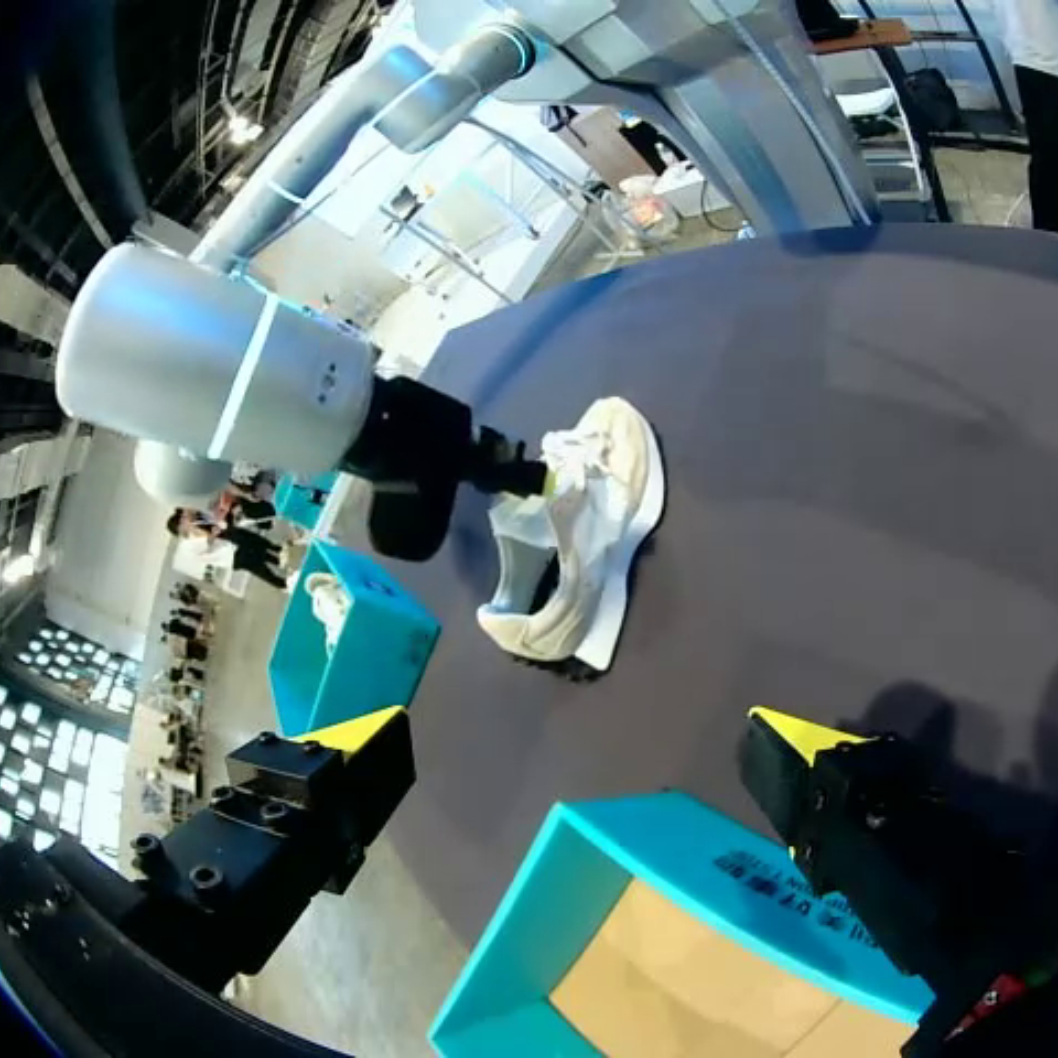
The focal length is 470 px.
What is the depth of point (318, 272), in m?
4.533
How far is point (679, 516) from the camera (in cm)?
43.5
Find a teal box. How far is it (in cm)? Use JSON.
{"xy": [322, 688], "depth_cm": 52.5}
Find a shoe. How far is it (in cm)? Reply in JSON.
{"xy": [600, 508], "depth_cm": 40.7}
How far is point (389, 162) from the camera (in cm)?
143.3
